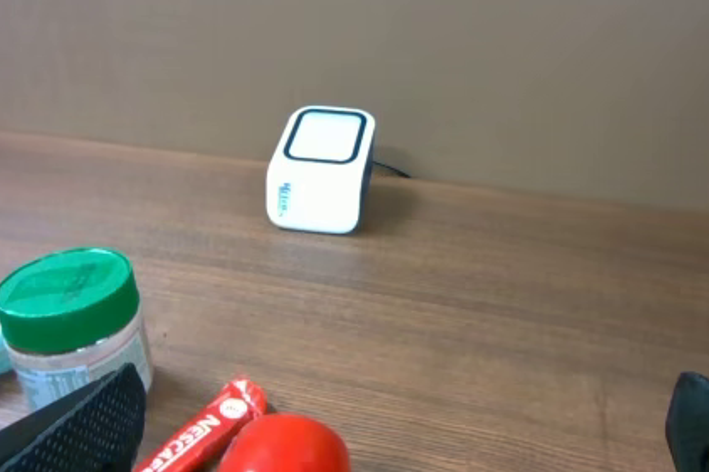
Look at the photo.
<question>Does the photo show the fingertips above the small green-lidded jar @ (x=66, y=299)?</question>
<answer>No.</answer>
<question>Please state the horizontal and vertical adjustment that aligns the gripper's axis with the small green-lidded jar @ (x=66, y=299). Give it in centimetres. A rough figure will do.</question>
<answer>The alignment correction needed for the small green-lidded jar @ (x=66, y=299) in the gripper's frame is 17 cm left and 9 cm down.</answer>
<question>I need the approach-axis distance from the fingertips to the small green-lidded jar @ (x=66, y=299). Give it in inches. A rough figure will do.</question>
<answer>About 6 in, forward only.</answer>
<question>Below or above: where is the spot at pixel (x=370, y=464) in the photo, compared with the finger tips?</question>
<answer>The spot at pixel (x=370, y=464) appears below the finger tips in the photo.</answer>
